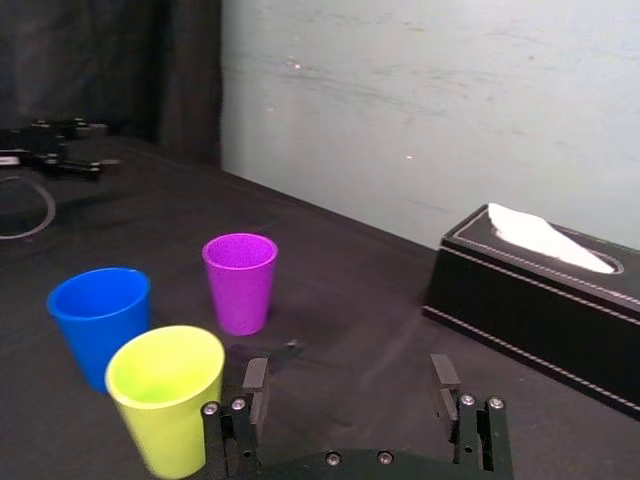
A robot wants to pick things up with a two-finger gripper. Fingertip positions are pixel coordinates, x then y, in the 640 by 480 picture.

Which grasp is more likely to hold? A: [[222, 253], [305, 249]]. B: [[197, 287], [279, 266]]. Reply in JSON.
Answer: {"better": "B", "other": "slips"}

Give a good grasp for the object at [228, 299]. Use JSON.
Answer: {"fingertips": [[193, 279], [287, 275]]}

